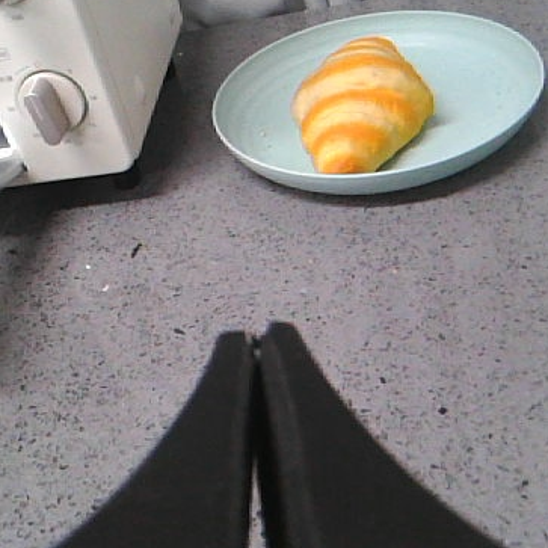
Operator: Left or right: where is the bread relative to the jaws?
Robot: right
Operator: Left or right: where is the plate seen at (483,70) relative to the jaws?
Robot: right
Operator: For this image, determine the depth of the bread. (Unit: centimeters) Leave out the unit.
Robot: 41.0
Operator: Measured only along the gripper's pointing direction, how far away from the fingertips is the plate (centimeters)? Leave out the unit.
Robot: 36.6
